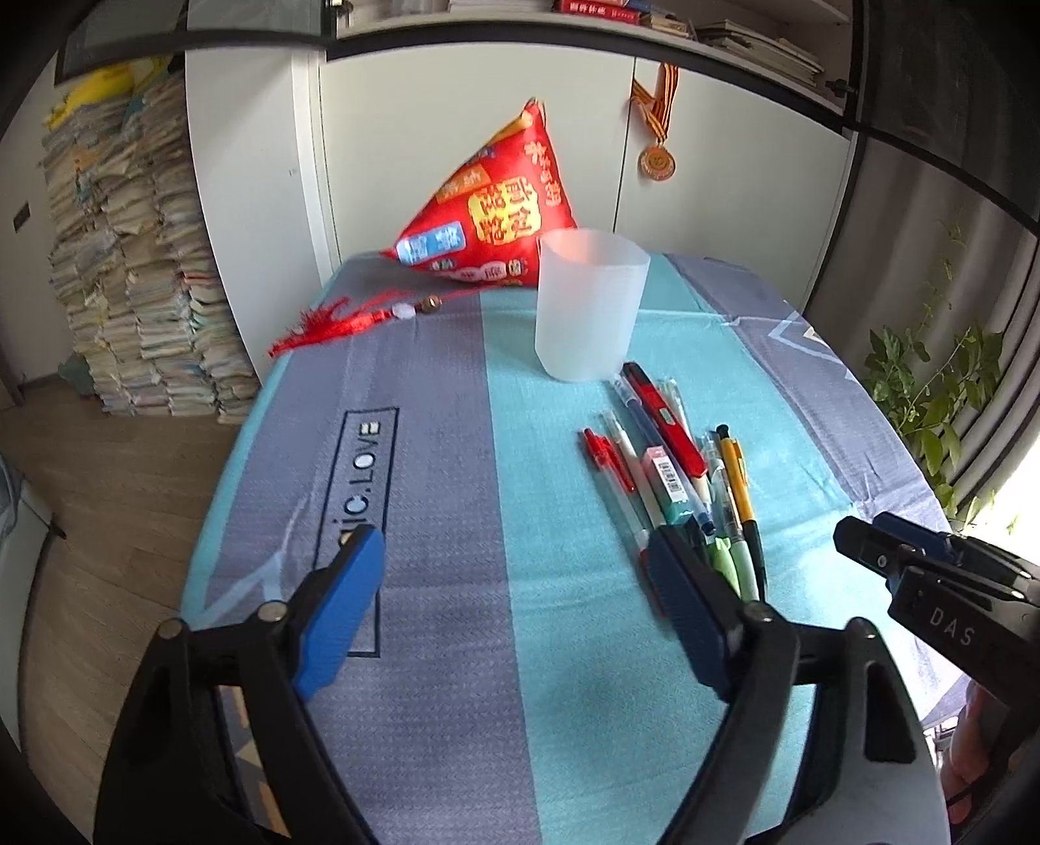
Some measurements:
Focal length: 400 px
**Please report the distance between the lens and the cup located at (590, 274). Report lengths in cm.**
22.4 cm

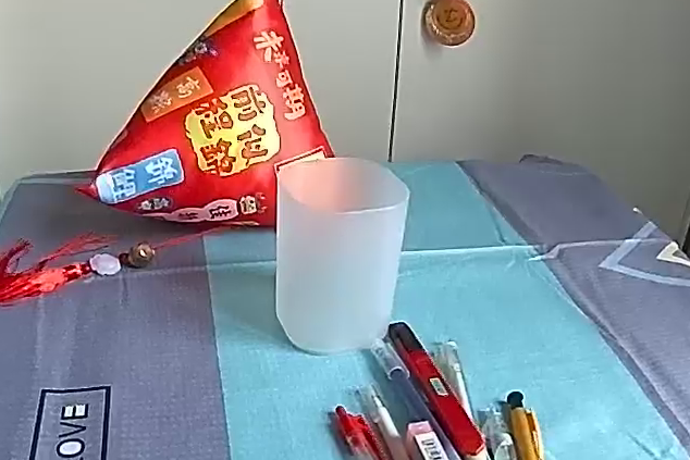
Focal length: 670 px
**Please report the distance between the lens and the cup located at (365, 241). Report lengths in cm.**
34.5 cm

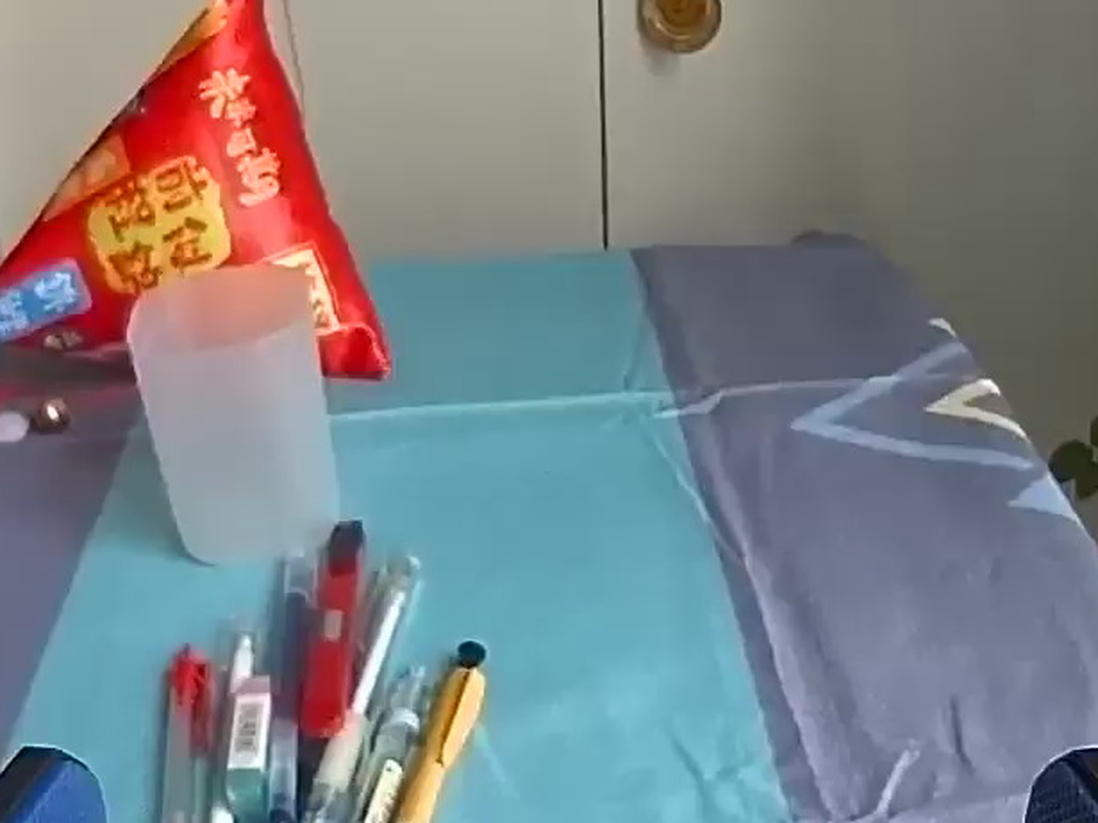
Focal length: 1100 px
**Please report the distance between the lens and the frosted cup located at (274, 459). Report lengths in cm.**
38.7 cm

